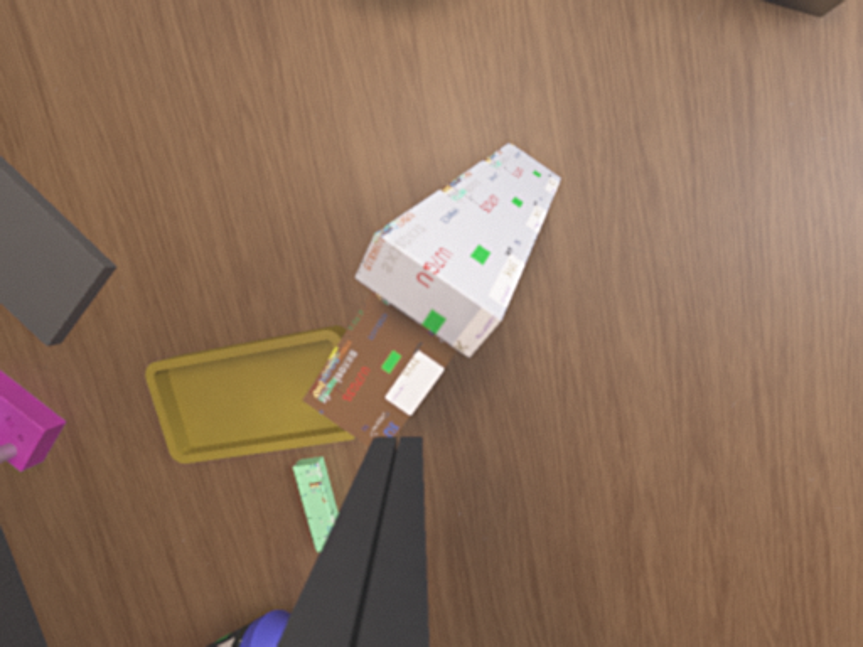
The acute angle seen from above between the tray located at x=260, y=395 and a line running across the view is 12°.
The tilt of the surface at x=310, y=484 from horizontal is 1°.
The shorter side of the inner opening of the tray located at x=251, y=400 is 0.08m.
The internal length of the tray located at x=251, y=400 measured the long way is 0.16m.
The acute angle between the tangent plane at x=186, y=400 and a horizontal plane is 1°.
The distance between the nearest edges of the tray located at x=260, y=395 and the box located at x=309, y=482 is 0.02m.
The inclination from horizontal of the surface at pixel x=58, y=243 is 0°.
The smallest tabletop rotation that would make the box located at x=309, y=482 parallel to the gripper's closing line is 78°.
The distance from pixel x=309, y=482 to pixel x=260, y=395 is 0.09m.
